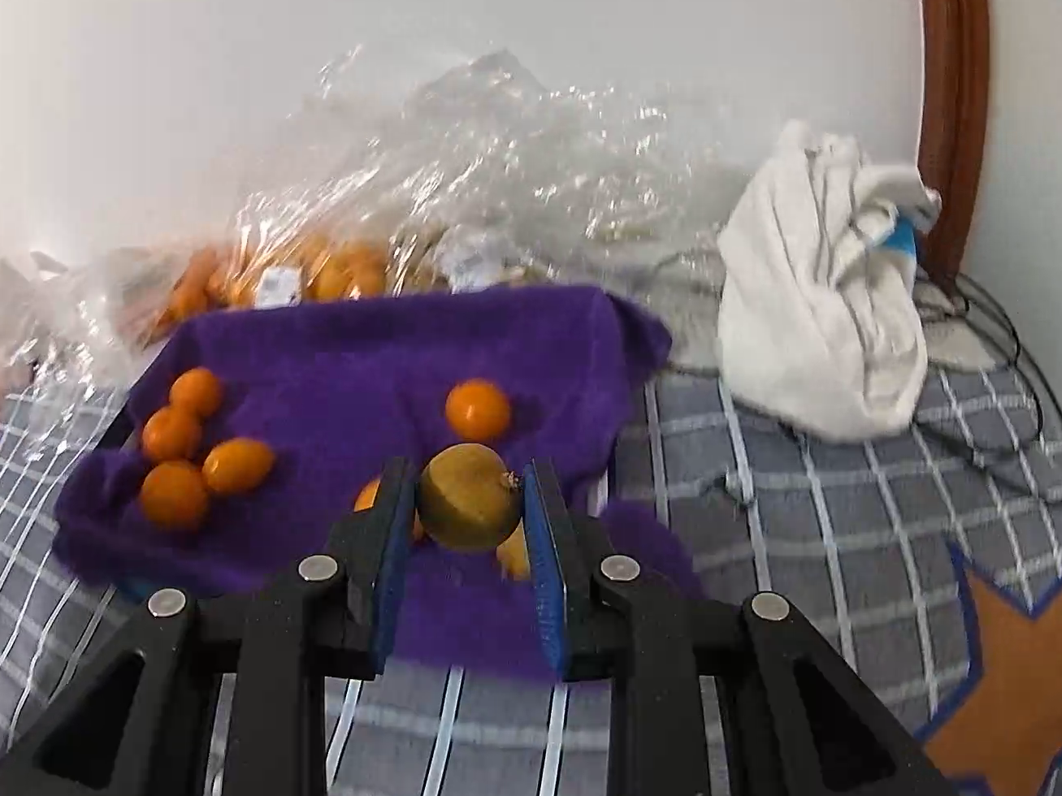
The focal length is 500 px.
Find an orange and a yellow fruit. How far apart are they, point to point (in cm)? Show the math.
Orange: pixel (478, 411), depth ≈ 25.1 cm
Yellow fruit: pixel (469, 495), depth ≈ 11.5 cm
Offset in the image plane ≈ 0.6 cm
Depth offset = 25.1 - 11.5 = 13.6 cm
Total distance = √(offset in the image plane² + depth offset²) = √(0.6² + 13.6²) = 13.6 cm
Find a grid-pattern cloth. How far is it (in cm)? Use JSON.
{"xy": [442, 759], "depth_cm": 14.3}
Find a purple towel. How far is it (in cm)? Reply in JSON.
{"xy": [343, 385], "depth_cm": 32.4}
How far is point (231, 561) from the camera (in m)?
0.226
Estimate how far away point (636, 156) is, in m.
0.342
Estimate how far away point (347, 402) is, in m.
0.309
